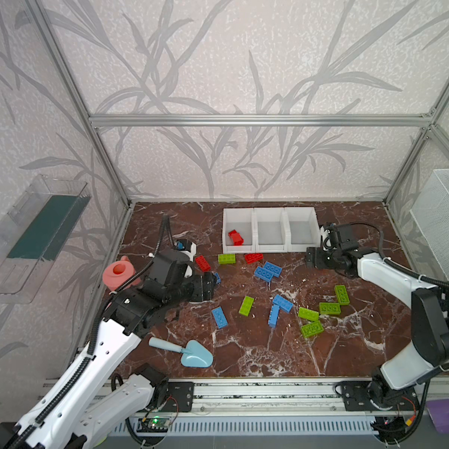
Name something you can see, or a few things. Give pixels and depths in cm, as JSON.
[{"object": "green lego upright", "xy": [343, 299], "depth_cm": 91.6}, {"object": "red lego below bins", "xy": [252, 258], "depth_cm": 102.1}, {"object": "green lego right flat", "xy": [325, 307], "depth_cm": 89.6}, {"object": "green lego", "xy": [244, 309], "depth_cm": 90.8}, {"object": "green lego", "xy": [223, 259], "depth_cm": 101.7}, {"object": "green lego", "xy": [303, 313], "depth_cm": 89.8}]
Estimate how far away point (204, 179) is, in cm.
118.5
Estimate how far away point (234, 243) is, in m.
1.039
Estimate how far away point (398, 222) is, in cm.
121.1
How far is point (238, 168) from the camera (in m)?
1.150
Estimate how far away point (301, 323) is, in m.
0.883
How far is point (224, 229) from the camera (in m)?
1.033
